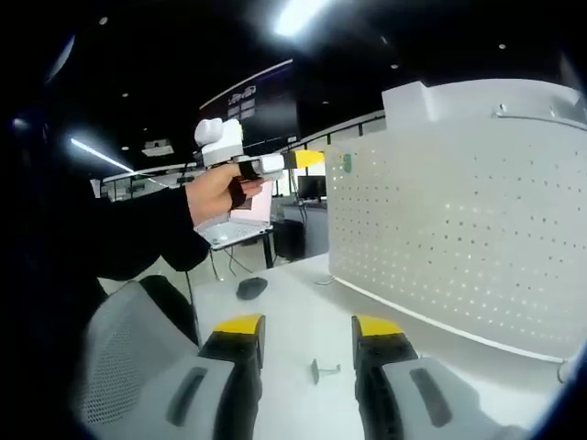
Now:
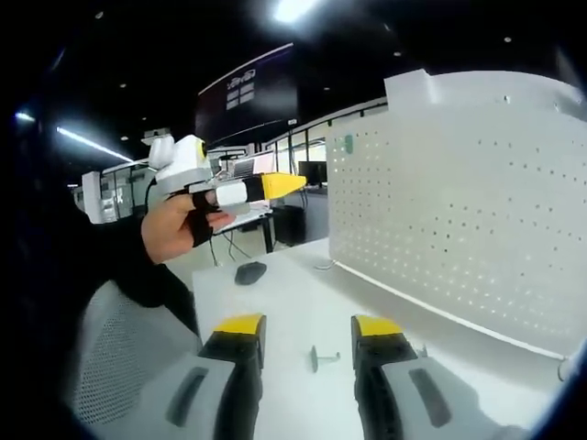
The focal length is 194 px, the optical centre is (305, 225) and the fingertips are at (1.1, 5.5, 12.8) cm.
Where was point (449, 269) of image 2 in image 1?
[446, 282]
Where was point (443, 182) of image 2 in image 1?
[439, 199]
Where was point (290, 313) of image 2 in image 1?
[291, 327]
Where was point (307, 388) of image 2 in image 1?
[309, 398]
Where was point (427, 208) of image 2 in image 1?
[424, 224]
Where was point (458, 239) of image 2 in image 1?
[454, 253]
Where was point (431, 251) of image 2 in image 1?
[428, 266]
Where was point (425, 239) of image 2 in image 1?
[422, 254]
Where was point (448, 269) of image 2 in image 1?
[446, 282]
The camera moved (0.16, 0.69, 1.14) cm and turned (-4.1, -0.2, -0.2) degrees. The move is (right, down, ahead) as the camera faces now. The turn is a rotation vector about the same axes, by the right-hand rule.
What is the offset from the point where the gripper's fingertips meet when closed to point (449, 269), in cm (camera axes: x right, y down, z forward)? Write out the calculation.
In image 1: (446, 282)
Lens distortion: too large to triangulate
Depth by eye: about 25.7 cm
Right of the camera: about 24.5 cm
Down from the camera: about 7.5 cm
Offset = (right, down, depth) - fingertips = (24.5, 7.5, 25.7) - (1.1, 5.5, 12.8) = (23.4, 2.0, 12.9) cm
Between the fingers? no
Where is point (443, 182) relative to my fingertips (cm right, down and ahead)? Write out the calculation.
In image 1: (439, 199)
Lens distortion: too large to triangulate
Depth by eye: about 24.7 cm
Right of the camera: about 21.9 cm
Down from the camera: about -6.7 cm
Offset = (right, down, depth) - fingertips = (21.9, -6.7, 24.7) - (1.1, 5.5, 12.8) = (20.8, -12.2, 11.9) cm
Between the fingers? no
